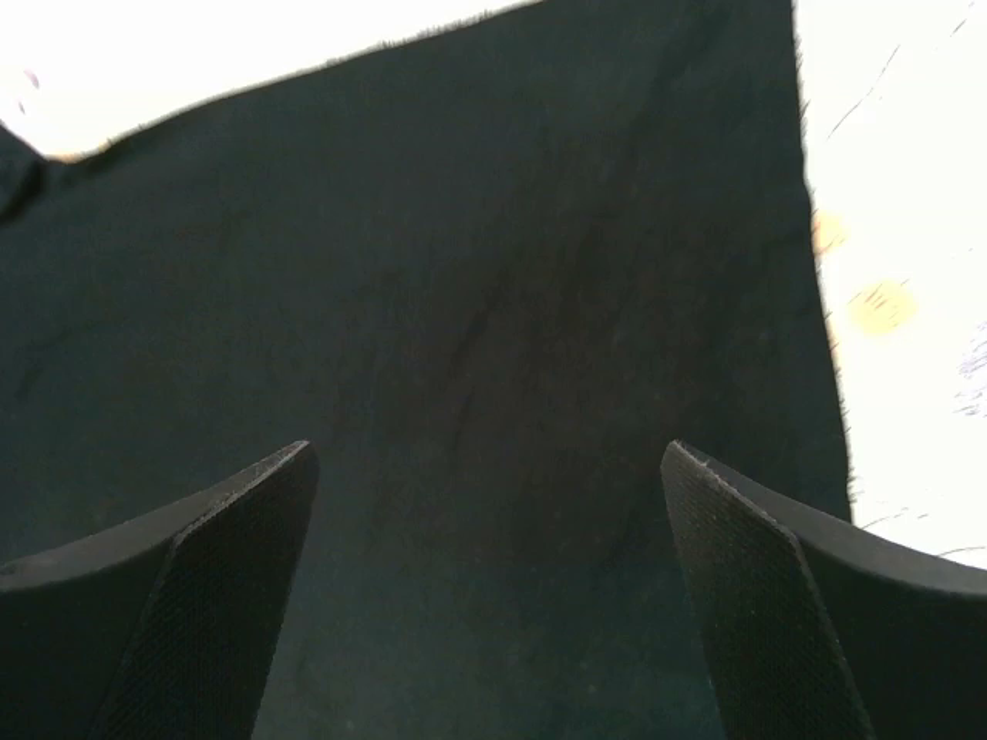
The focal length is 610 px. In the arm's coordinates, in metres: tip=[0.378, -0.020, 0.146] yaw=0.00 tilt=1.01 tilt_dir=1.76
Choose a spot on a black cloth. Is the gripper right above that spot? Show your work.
Black cloth: pixel (491, 258)
Spot straight below the gripper: (577, 449)
Gap right in the picture: about -0.039 m
Gap up in the picture: about 0.090 m
Picture right, in the arm's axes = (cos(yaw), sin(yaw)) = (cos(0.00), sin(0.00)) = (1.000, 0.000)
Picture up, in the arm's axes = (-sin(yaw), cos(yaw)) = (0.000, 1.000)
Move = gap right * picture right + gap up * picture up = -0.039 * (1.000, 0.000) + 0.090 * (0.000, 1.000) = (-0.039, 0.090) m
Goal = tip + move = (0.378, -0.020) + (-0.039, 0.090) = (0.339, 0.070) m
Length of the move = sqrt((-0.039)^2 + 0.090^2) = 0.098 m
Lined up (within 0.02 m)? 0.098 >= 0.02, so no
